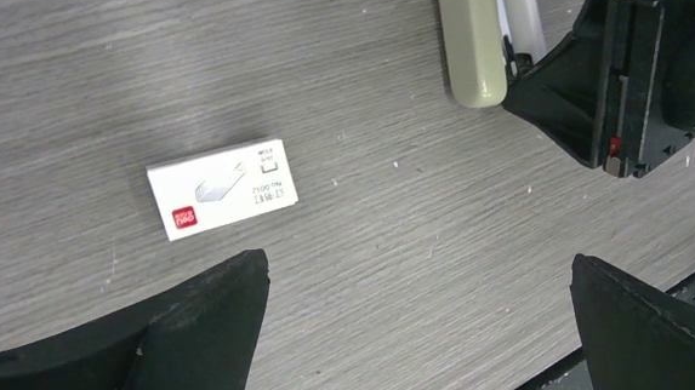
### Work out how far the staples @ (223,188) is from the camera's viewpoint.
221 mm

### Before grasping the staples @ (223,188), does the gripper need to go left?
yep

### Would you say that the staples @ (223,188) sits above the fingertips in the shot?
yep

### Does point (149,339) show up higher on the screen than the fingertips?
nope

